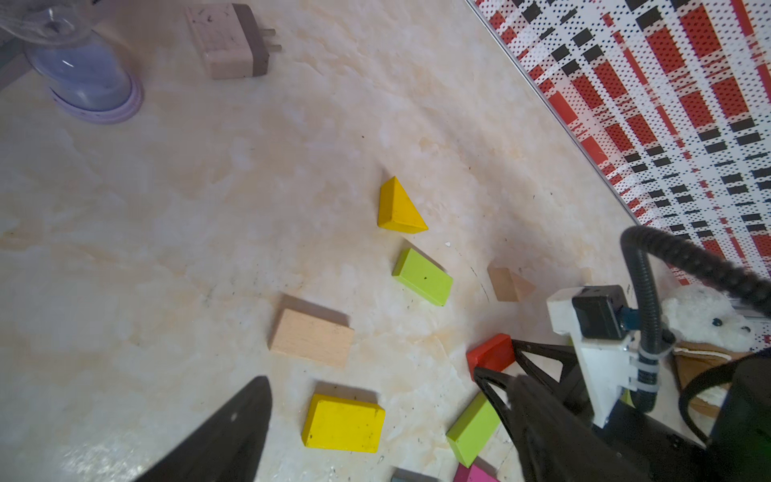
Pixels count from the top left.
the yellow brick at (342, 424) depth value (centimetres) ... 21
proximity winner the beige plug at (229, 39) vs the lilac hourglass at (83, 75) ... lilac hourglass
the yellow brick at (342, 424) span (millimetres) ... 62
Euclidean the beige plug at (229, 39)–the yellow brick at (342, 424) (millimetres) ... 280
